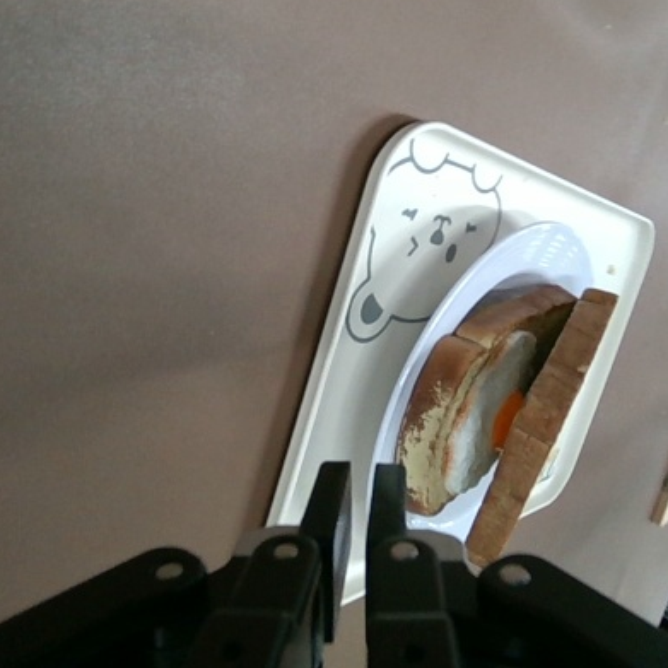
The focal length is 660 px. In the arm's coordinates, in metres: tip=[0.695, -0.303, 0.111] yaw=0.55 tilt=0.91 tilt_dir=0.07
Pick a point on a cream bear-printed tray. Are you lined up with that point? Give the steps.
Cream bear-printed tray: pixel (443, 199)
Spot straight below the gripper: (129, 361)
Gap right in the image ≈ 0.173 m
Gap up in the image ≈ 0.012 m
Image right, in the arm's axes = (cos(yaw), sin(yaw)) = (cos(0.55), sin(0.55)) = (0.853, 0.523)
Image up, in the arm's axes = (-sin(yaw), cos(yaw)) = (-0.523, 0.853)
Move = gap right × image right + gap up × image up = 0.173 × (0.853, 0.523) + 0.012 × (-0.523, 0.853) = (0.141, 0.101) m
Goal = tip + move = (0.695, -0.303) + (0.141, 0.101) = (0.836, -0.202) m
Distance to move = √(0.141² + 0.101²) = 0.173 m
Lined up (within 0.02 m)? 0.173 ≥ 0.02, so no
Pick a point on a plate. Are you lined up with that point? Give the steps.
Plate: pixel (545, 251)
Spot straight below the gripper: (129, 361)
Gap right in the image ≈ 0.227 m
Gap up in the image ≈ -0.028 m, after correcting for the viewing angle (in raw pixels, the point is above the landing spot)
Image right, in the arm's axes = (cos(yaw), sin(yaw)) = (cos(0.55), sin(0.55)) = (0.853, 0.523)
Image up, in the arm's axes = (-sin(yaw), cos(yaw)) = (-0.523, 0.853)
Move = gap right × image right + gap up × image up = 0.227 × (0.853, 0.523) + (-0.028) × (-0.523, 0.853) = (0.208, 0.095) m
Goal = tip + move = (0.695, -0.303) + (0.208, 0.095) = (0.903, -0.208) m
Distance to move = √(0.208² + 0.095²) = 0.229 m
Lined up (within 0.02 m)? 0.229 ≥ 0.02, so no
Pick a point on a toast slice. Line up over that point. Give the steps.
Toast slice: pixel (533, 431)
Spot straight below the gripper: (129, 361)
Gap right in the image ≈ 0.122 m
Gap up in the image ≈ -0.059 m
Image right, in the arm's axes = (cos(yaw), sin(yaw)) = (cos(0.55), sin(0.55)) = (0.853, 0.523)
Image up, in the arm's axes = (-sin(yaw), cos(yaw)) = (-0.523, 0.853)
Move = gap right × image right + gap up × image up = 0.122 × (0.853, 0.523) + (-0.059) × (-0.523, 0.853) = (0.135, 0.013) m
Goal = tip + move = (0.695, -0.303) + (0.135, 0.013) = (0.830, -0.290) m
Distance to move = √(0.135² + 0.013²) = 0.136 m
Lined up to begin with (within 0.02 m)? 0.136 ≥ 0.02, so no
